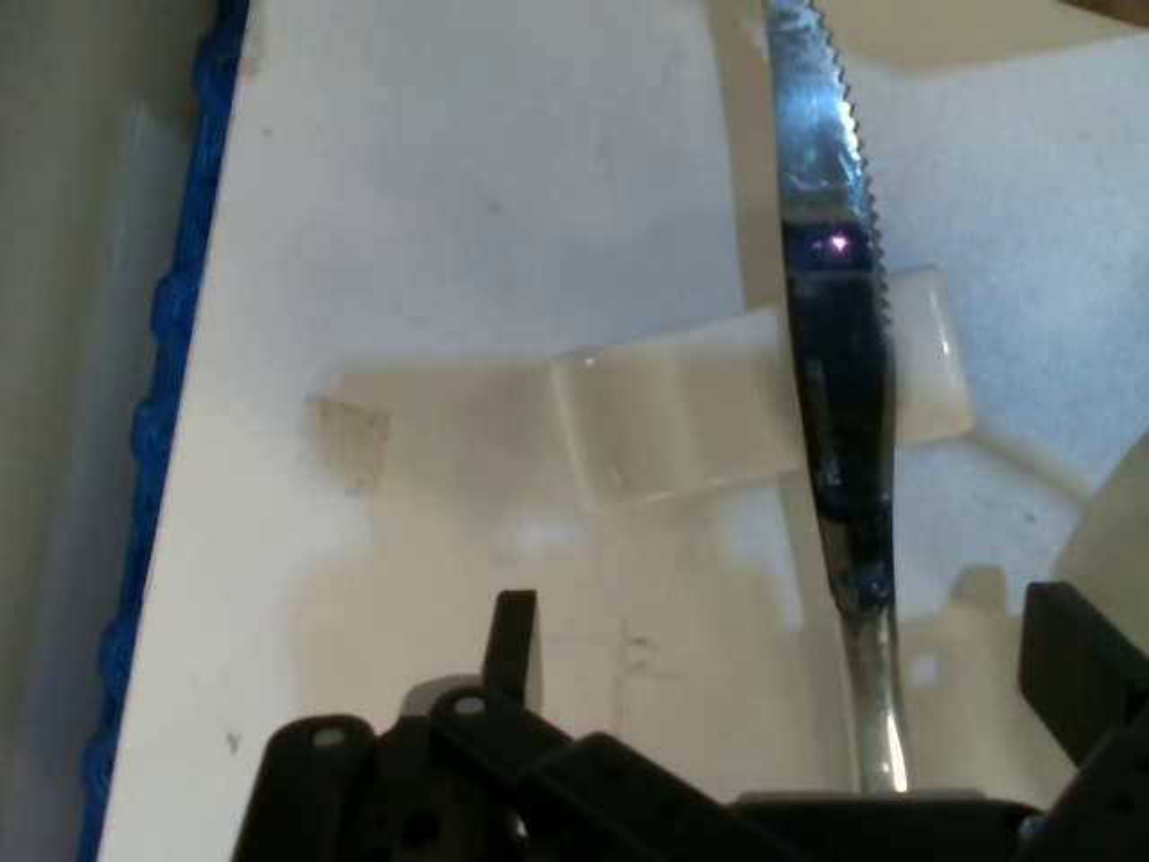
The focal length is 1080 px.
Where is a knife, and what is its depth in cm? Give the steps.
Position in the image: (832, 250)
Edge pixels: (799, 399), (894, 389)
Size in the image = sqrt((894 - 799)^2 + (399 - 389)^2) = 96 px
True size ≈ 1.6 cm
Distance = focal length * true size / size in the image = 1080 * 1.6 / 96 = 18.0 cm
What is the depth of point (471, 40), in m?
0.221
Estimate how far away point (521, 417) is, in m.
0.223
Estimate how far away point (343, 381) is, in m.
0.229
